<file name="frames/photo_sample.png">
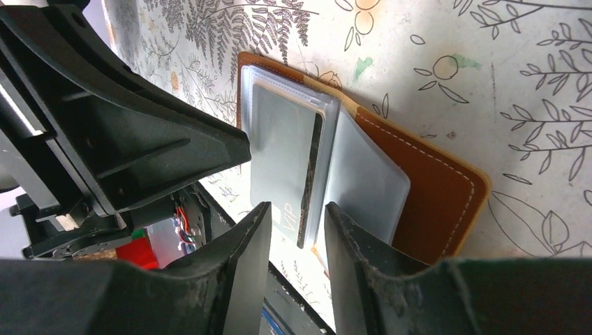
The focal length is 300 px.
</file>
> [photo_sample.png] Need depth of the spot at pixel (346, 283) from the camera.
The spot at pixel (346, 283) lies at roughly 7.7 centimeters from the camera.
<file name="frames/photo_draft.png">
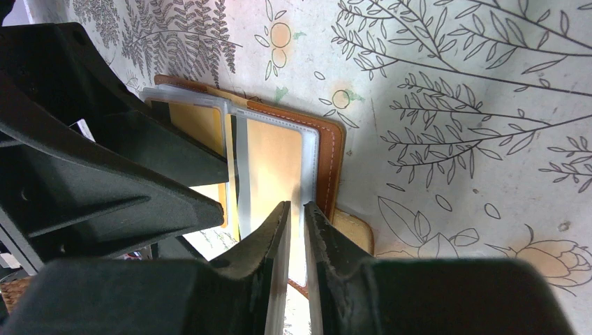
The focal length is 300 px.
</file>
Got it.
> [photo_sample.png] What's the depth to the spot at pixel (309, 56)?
The camera's distance to the spot at pixel (309, 56) comes out to 15.0 centimeters.
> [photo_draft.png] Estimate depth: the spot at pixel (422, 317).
The spot at pixel (422, 317) sits 2.9 centimeters from the camera.
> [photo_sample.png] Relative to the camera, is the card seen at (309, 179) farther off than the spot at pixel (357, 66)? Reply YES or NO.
YES
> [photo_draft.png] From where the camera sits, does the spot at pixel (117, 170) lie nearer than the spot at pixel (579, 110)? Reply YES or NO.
NO
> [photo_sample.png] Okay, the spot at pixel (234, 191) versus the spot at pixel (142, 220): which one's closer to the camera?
Looking at the spot at pixel (234, 191) and the spot at pixel (142, 220), the camera sits closer to the spot at pixel (234, 191).
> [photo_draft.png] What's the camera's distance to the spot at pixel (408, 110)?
From the lens, the spot at pixel (408, 110) is about 10.9 centimeters away.
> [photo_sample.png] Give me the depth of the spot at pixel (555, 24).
Along the camera's viewing axis, the spot at pixel (555, 24) is 7.8 centimeters out.
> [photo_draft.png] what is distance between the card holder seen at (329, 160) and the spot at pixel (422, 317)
The straight-line distance between the card holder seen at (329, 160) and the spot at pixel (422, 317) is 10.9 centimeters.
